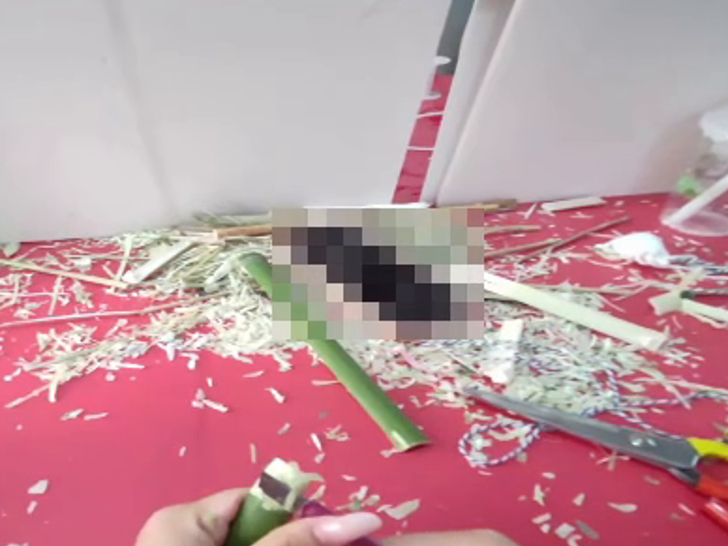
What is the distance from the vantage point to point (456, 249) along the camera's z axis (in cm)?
55.7

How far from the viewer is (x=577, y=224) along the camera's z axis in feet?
2.056

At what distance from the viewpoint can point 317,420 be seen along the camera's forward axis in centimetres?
34.8

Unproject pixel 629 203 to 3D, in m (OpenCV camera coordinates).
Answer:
(0.249, -0.086, 0.676)

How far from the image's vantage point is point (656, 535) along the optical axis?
0.313m

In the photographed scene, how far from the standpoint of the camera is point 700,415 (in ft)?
1.306

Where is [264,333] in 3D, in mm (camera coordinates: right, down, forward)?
(-71, 57, 414)

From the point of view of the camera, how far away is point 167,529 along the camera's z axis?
0.684 feet

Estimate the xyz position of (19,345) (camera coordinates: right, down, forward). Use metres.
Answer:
(-0.243, 0.066, 0.373)

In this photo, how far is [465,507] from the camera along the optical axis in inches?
12.20

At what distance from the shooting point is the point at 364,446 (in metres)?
0.336

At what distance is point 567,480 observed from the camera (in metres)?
0.337

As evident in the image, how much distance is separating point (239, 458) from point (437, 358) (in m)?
0.166
